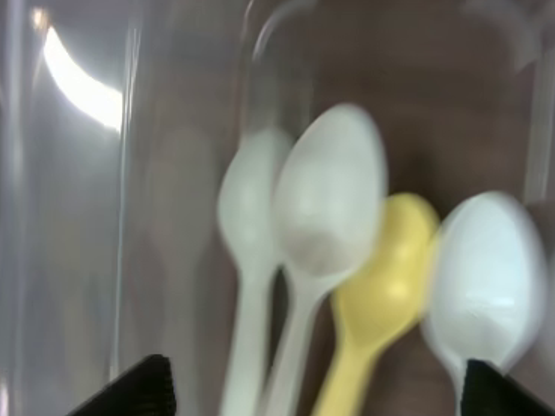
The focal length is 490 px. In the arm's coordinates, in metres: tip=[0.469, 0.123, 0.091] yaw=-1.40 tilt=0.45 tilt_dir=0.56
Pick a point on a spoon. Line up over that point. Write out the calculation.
Spoon: at (379, 300)
Spot straight below the gripper: (355, 302)
Gap right in the picture ≈ 0.007 m
Gap up in the picture ≈ 0.001 m
Picture right, in the arm's axes = (cos(yaw), sin(yaw)) = (cos(-1.40), sin(-1.40)) = (0.170, -0.985)
Picture up, in the arm's axes = (-sin(yaw), cos(yaw)) = (0.985, 0.170)
Move = gap right × picture right + gap up × picture up = 0.007 × (0.170, -0.985) + 0.001 × (0.985, 0.170) = (0.002, -0.007) m
New position = tip + move = (0.469, 0.123) + (0.002, -0.007) = (0.471, 0.116) m
Distance to move = √(0.002² + (-0.007)²) = 0.007 m
Lined up before the move (within 0.02 m)? 0.007 < 0.02, so yes
